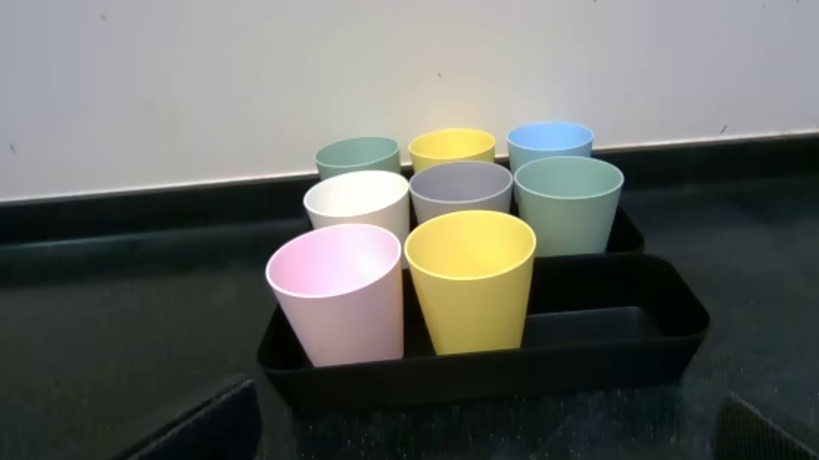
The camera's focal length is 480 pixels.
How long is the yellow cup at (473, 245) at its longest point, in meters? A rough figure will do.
0.09 meters

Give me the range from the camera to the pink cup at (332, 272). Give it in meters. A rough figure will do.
0.30 meters

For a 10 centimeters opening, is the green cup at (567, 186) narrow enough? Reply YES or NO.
YES

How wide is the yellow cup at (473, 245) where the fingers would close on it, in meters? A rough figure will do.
0.06 meters

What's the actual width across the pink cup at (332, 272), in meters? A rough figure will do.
0.06 meters

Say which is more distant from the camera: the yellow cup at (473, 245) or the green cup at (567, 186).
the green cup

